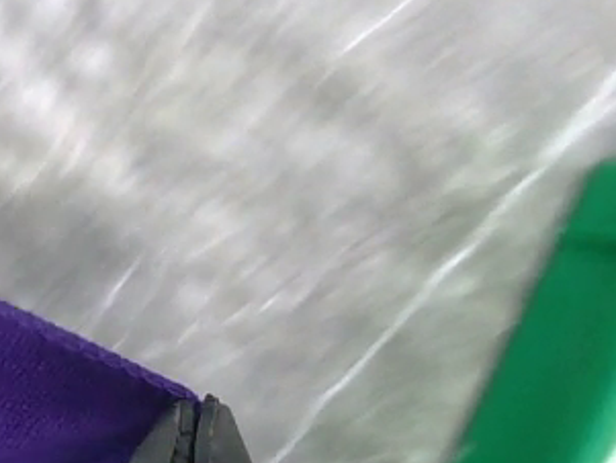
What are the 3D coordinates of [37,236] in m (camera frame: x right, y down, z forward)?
(-0.069, 0.001, 0.201)

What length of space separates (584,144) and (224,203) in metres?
0.14

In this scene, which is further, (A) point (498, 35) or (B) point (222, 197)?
(A) point (498, 35)

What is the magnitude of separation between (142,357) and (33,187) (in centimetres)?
5.4

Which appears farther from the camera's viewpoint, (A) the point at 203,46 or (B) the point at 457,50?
(B) the point at 457,50

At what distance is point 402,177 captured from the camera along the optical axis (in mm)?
258

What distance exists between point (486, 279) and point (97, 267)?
0.13 meters

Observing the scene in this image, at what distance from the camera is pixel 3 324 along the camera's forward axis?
0.18 meters

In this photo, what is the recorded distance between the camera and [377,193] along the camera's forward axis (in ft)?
0.83

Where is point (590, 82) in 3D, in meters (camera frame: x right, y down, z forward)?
(0.097, -0.050, 0.295)

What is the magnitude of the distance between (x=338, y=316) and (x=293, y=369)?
2.2cm

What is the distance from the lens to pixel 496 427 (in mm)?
264

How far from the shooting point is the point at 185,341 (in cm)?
22.3

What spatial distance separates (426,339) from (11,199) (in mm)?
140

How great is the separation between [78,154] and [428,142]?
112 millimetres

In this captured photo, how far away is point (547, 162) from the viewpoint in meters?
0.29

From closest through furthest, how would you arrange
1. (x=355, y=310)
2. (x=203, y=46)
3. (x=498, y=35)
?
(x=203, y=46)
(x=355, y=310)
(x=498, y=35)

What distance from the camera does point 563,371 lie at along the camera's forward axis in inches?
9.93

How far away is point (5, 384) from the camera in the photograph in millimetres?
184

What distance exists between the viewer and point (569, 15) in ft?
0.94

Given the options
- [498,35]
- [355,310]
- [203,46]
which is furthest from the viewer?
[498,35]

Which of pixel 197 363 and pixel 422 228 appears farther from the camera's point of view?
pixel 422 228

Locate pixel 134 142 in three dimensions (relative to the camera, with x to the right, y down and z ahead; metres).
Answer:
(-0.046, -0.023, 0.213)
